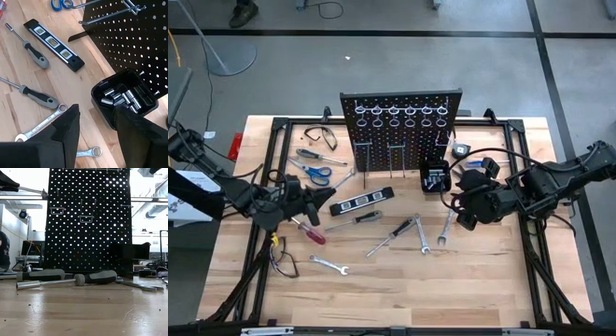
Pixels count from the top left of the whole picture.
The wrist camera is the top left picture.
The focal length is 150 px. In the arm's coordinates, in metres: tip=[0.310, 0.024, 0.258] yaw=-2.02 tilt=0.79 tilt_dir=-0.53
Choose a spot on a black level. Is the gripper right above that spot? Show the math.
Black level: pixel (54, 44)
Where the gripper would land: (79, 140)
Gap right in the image ≈ -0.078 m
Gap up in the image ≈ 0.263 m
Image right, in the arm's axes = (cos(yaw), sin(yaw)) = (cos(-2.02), sin(-2.02)) = (-0.434, -0.901)
Image up, in the arm's axes = (-sin(yaw), cos(yaw)) = (0.901, -0.434)
Move = gap right * image right + gap up * image up = -0.078 * (-0.434, -0.901) + 0.263 * (0.901, -0.434) = (0.271, -0.044) m
Target = tip + move = (0.310, 0.024) + (0.271, -0.044) = (0.581, -0.020) m
Length of the move = sqrt(0.271^2 + (-0.044)^2) = 0.275 m
Lined up (within 0.02 m)? 0.275 >= 0.02, so no
